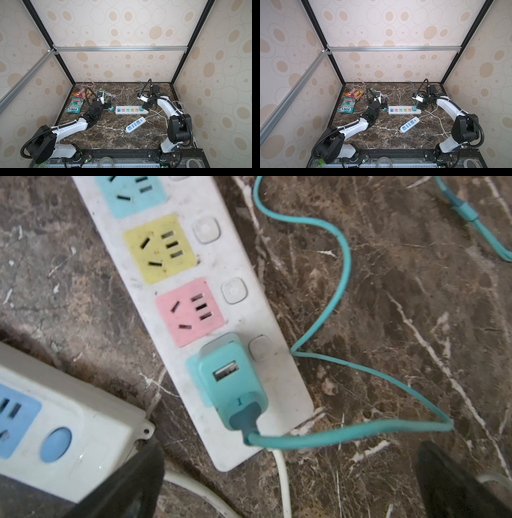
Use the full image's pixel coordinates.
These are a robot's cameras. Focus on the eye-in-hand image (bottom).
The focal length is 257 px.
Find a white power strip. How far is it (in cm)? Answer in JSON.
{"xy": [224, 258], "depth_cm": 17.4}
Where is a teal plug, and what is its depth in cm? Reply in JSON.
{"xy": [230, 385], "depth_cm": 13.0}
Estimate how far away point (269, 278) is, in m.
0.213
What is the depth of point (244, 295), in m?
0.176
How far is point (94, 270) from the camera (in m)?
0.182
